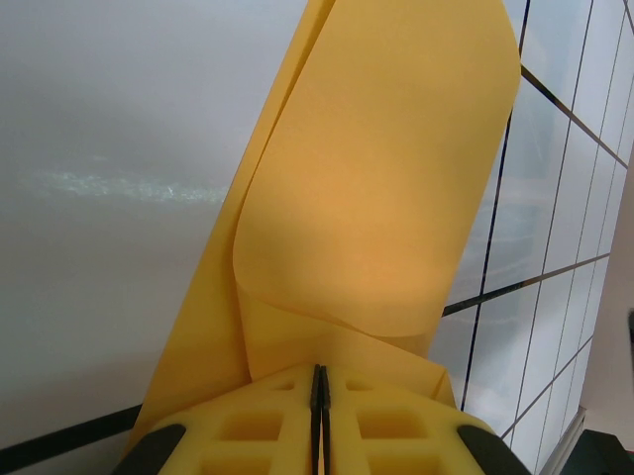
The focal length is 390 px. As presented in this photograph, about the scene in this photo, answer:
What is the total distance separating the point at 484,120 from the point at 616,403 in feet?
1.894

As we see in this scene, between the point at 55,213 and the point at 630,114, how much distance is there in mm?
509

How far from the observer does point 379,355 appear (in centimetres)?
11.3

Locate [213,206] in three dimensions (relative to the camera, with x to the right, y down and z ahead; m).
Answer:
(-0.018, -0.006, 0.071)

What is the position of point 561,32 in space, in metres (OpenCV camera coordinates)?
(0.123, -0.104, 0.194)

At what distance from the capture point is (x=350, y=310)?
10.3cm

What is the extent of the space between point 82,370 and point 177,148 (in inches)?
1.48

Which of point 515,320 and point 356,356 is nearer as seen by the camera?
point 356,356

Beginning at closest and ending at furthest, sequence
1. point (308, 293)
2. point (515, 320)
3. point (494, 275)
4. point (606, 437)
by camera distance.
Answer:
point (308, 293), point (606, 437), point (494, 275), point (515, 320)

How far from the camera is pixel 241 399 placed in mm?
73

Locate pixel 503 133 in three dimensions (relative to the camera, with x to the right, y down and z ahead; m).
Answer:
(0.078, -0.044, 0.162)

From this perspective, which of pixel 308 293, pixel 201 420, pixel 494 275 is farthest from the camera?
pixel 494 275

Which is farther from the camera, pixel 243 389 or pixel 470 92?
pixel 470 92

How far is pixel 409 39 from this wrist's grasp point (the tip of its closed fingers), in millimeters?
91

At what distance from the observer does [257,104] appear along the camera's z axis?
74 millimetres

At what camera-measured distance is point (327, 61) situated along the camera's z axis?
84 millimetres

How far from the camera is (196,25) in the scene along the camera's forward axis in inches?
2.47

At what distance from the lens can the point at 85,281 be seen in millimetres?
57

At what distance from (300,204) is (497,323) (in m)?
0.155

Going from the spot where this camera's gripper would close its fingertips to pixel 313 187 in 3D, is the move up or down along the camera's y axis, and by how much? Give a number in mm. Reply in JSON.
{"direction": "up", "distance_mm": 46}

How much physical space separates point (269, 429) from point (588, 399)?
64.5 centimetres

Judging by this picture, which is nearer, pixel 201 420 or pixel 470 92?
pixel 201 420

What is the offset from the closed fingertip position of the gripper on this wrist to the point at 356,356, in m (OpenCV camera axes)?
(0.010, -0.003, 0.012)

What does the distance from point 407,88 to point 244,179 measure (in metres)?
0.058

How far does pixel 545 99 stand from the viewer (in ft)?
0.635

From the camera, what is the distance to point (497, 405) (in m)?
0.224

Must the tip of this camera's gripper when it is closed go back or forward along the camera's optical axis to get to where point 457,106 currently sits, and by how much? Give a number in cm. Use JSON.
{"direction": "forward", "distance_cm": 3.4}
